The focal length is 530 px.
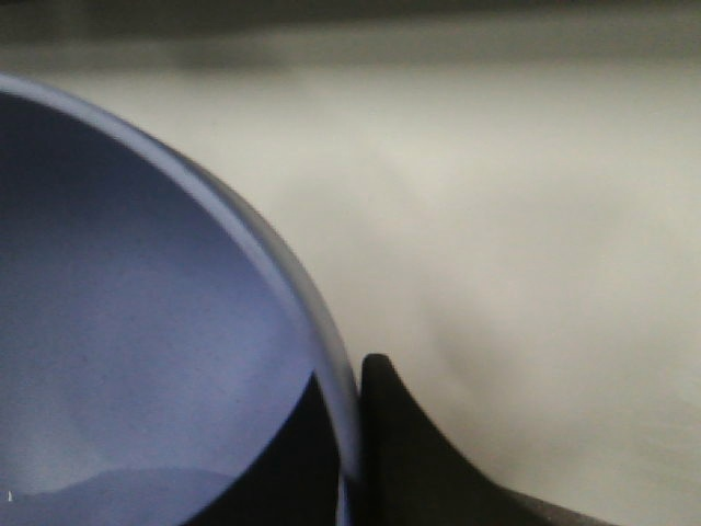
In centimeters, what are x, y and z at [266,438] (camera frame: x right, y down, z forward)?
(-2.4, 5.1, 14.8)

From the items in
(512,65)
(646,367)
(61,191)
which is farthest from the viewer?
(646,367)

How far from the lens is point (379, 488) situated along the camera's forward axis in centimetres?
7.9

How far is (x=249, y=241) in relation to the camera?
10.4 centimetres

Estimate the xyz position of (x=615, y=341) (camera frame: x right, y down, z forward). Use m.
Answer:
(0.138, 0.047, 0.286)

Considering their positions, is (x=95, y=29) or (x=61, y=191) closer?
(x=61, y=191)

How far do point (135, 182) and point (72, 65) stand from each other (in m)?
0.26

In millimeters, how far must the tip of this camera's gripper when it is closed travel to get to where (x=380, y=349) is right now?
238

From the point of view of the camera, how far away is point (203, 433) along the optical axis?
15.4 cm

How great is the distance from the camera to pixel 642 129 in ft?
0.79

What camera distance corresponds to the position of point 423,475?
71mm

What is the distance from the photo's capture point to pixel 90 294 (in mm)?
155

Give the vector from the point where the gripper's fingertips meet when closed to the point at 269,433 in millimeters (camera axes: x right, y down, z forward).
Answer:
(-24, 18, 31)

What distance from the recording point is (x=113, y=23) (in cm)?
31.8

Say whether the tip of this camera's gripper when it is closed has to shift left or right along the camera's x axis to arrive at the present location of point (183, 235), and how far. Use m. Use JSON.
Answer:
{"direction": "left", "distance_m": 0.047}

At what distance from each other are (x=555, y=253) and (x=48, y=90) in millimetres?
241

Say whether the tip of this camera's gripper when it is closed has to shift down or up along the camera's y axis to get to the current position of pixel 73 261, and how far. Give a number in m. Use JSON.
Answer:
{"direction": "up", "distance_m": 0.029}

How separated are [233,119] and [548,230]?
0.19m

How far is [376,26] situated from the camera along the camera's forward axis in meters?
0.26

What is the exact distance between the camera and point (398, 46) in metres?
0.26

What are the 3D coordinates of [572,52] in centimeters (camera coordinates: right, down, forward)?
(9.5, -8.8, 23.7)

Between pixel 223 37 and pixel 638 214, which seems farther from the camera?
pixel 223 37

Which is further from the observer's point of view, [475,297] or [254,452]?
[475,297]

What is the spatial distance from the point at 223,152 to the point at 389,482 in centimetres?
28.8

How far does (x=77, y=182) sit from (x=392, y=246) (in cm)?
19.9

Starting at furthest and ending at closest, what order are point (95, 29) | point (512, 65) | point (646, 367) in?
1. point (95, 29)
2. point (646, 367)
3. point (512, 65)

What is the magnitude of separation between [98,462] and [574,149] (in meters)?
0.23
